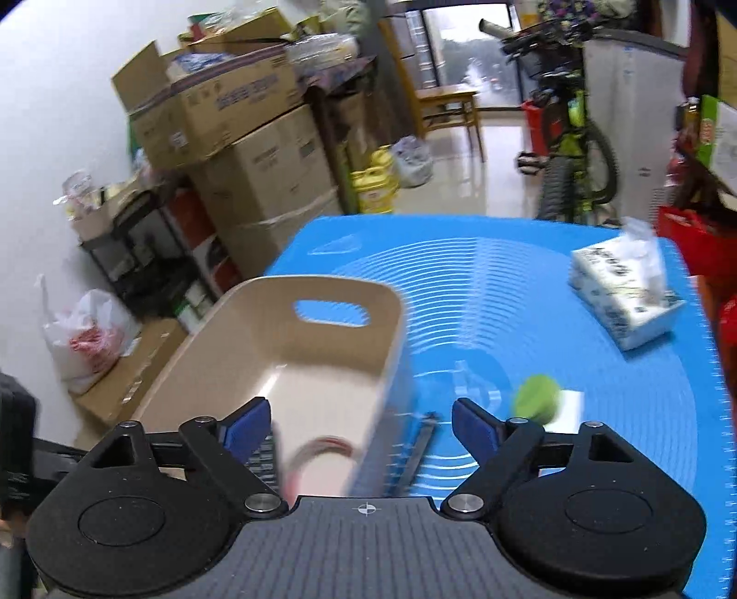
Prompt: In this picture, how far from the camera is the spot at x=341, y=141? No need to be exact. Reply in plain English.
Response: The camera is 1.29 m from the spot at x=341, y=141.

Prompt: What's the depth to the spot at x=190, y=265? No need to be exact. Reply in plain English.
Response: Its depth is about 1.04 m.

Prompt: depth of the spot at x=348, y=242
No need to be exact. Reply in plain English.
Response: Looks like 0.58 m.

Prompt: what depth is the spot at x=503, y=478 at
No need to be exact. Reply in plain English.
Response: It's roughly 0.06 m from the lens.

